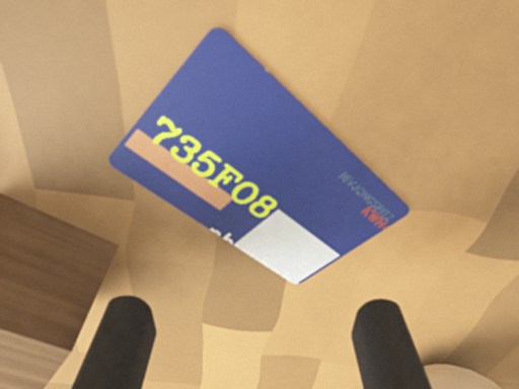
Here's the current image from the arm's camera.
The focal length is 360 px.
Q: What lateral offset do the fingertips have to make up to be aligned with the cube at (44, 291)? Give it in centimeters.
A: The lateral move that lines the hand up with the cube at (44, 291) is 6.2 centimeters to the left.
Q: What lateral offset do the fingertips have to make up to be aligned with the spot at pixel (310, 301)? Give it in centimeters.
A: The lateral move that lines the hand up with the spot at pixel (310, 301) is 2.3 centimeters to the right.
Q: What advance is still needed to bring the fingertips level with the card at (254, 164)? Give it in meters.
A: The forward distance from the fingertips along the gripper's axis to the card at (254, 164) is 0.025 meters.
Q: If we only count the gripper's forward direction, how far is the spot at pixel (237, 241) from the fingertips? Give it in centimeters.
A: The fingertips would come level with the spot at pixel (237, 241) after a forward move of 2.7 centimeters.
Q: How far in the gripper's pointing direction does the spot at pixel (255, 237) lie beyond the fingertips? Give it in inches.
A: Measured along the approach axis, the fingertips are short of the spot at pixel (255, 237) by 1.1 inches.
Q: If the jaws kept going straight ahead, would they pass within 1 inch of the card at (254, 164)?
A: No.
